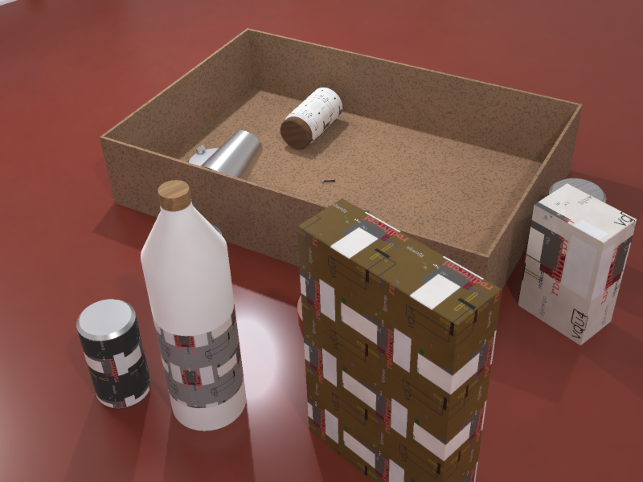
Estimate how far from the lens the box at (x=575, y=262) is. (Unit: meters) Digits only. 1.02
Estimate how far from the lens the jar at (x=311, y=118) is. (Unit: meters) Digits only. 1.41
Estimate how far from the lens the spot at pixel (x=317, y=64) is. (Unit: meters) Digits only. 1.50
Estimate how far from the lens the spot at pixel (x=219, y=104) is. (Unit: meters) Digits only. 1.52
Estimate how far from the lens the can at (x=114, y=353) is. (Unit: meters) Digits only. 0.96
